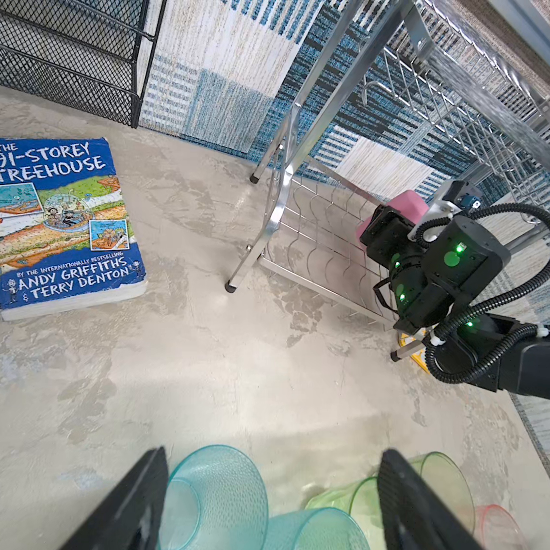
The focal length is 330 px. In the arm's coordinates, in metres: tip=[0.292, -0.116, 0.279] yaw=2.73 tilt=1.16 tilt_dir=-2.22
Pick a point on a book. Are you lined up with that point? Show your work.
Book: at (65, 255)
Going straight down, the gripper lands at: (120, 518)
Error right in the image ~ -0.110 m
Error up in the image ~ 0.205 m
Image right, in the arm's axes = (cos(yaw), sin(yaw)) = (cos(2.73), sin(2.73)) = (-0.916, 0.400)
Image up, in the arm's axes = (-sin(yaw), cos(yaw)) = (-0.400, -0.916)
Move = error right * image right + error up * image up = -0.110 * (-0.916, 0.400) + 0.205 * (-0.400, -0.916) = (0.019, -0.232) m
Target = tip + move = (0.292, -0.116) + (0.019, -0.232) = (0.311, -0.348) m
Length of the move = sqrt(0.019**2 + (-0.232)**2) = 0.233 m
Lined up (within 0.02 m)? 0.233 >= 0.02, so no
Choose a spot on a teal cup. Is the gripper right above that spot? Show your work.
Teal cup: at (214, 518)
Going straight down, the gripper lands at: (120, 518)
Error right in the image ~ 0.075 m
Error up in the image ~ 0.000 m
Image right, in the arm's axes = (cos(yaw), sin(yaw)) = (cos(2.73), sin(2.73)) = (-0.916, 0.400)
Image up, in the arm's axes = (-sin(yaw), cos(yaw)) = (-0.400, -0.916)
Move = error right * image right + error up * image up = 0.075 * (-0.916, 0.400) + 0.000 * (-0.400, -0.916) = (-0.069, 0.030) m
Target = tip + move = (0.292, -0.116) + (-0.069, 0.030) = (0.223, -0.086) m
Length of the move = sqrt((-0.069)**2 + 0.030**2) = 0.075 m
Lined up (within 0.02 m)? 0.075 >= 0.02, so no
